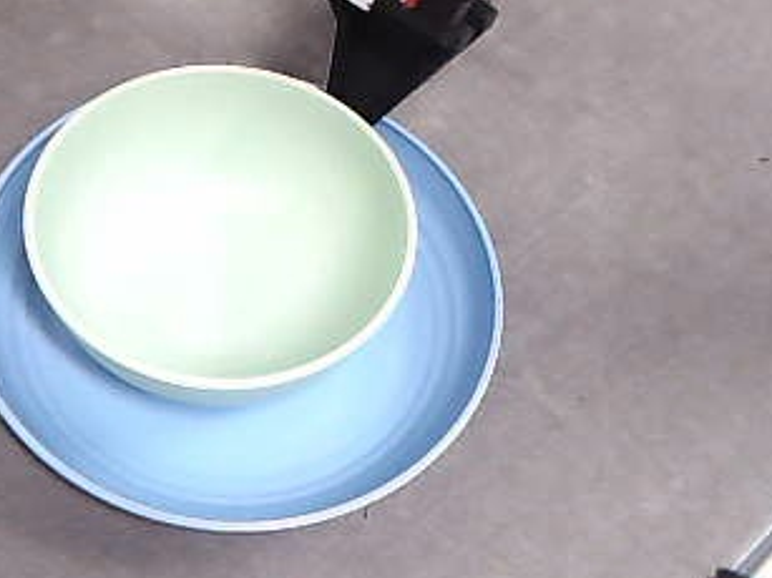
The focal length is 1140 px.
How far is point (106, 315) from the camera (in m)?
0.419
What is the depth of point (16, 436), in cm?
41.1
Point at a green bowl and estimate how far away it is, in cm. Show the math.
Pixel: (220, 222)
Edges: (54, 310), (382, 146)
Span in the image = sqrt((382 - 54)^2 + (310 - 146)^2) = 367 px
Physical span ≈ 13.9 cm
Distance from the camera = focal length * physical span / span in the image = 1140 * 13.9 / 367 = 43.2 cm
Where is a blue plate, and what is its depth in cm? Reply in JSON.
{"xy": [313, 453], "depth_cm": 40.9}
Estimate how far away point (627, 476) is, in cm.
42.4
